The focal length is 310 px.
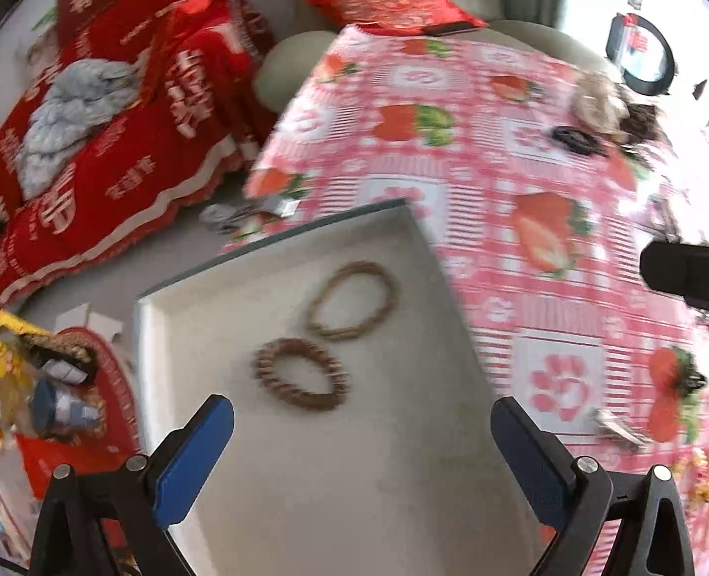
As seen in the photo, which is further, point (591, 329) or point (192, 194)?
point (192, 194)

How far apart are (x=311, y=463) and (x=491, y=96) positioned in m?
0.415

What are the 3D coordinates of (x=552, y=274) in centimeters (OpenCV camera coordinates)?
(14.4, -1.2, 19.2)

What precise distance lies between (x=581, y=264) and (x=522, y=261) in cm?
5.4

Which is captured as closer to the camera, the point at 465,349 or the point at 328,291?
the point at 465,349

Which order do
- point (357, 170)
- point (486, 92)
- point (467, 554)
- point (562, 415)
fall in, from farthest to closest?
1. point (486, 92)
2. point (357, 170)
3. point (562, 415)
4. point (467, 554)

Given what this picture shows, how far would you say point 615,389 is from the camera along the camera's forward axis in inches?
5.80

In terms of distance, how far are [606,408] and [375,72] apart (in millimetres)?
453

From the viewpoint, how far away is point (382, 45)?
39.3cm

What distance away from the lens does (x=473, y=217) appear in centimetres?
22.2

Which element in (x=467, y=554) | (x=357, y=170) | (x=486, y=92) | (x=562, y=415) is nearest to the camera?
(x=467, y=554)

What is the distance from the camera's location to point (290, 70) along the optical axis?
0.533 meters

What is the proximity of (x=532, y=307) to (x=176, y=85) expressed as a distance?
35.52 inches

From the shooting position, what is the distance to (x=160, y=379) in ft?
0.603

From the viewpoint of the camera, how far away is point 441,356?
0.578ft

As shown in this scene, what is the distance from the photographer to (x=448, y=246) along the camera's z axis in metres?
0.215

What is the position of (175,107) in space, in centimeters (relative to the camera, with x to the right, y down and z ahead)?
(-48.5, -49.8, 62.7)

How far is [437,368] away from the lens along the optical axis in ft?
0.570

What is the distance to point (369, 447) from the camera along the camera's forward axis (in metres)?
0.159

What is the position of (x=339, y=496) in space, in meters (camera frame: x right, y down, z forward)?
(-0.009, 0.120, 0.148)

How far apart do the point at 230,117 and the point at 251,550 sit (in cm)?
91.0

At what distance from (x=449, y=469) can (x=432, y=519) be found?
0.032 meters
